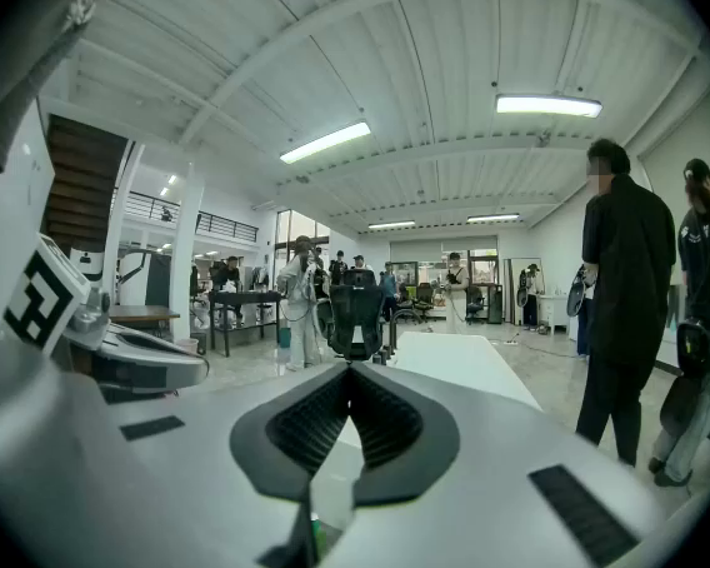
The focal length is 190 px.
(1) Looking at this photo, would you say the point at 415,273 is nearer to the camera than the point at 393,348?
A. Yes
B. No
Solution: B
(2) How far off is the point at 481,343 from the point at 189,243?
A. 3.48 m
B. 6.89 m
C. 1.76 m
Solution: A
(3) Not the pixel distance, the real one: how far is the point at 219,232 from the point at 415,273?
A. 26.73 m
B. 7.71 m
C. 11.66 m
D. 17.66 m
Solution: B
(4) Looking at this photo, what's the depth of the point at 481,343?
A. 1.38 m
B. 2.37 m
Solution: A
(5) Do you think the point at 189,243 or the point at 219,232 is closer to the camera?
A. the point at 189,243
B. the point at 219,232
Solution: A
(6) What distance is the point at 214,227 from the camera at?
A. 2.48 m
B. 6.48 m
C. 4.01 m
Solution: B
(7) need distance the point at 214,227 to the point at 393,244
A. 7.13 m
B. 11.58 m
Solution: A
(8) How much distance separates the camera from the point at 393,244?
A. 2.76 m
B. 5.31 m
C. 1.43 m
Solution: B
